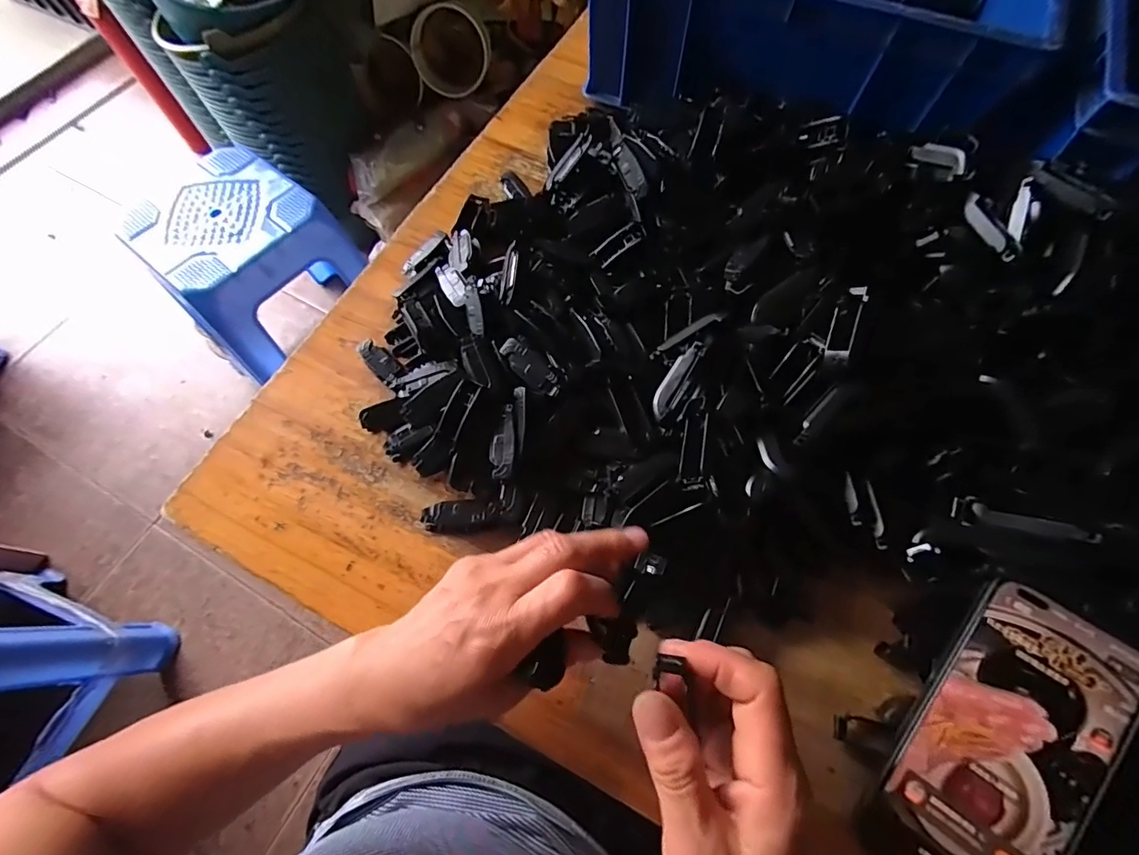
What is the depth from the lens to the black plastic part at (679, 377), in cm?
30.5
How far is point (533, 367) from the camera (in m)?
0.31
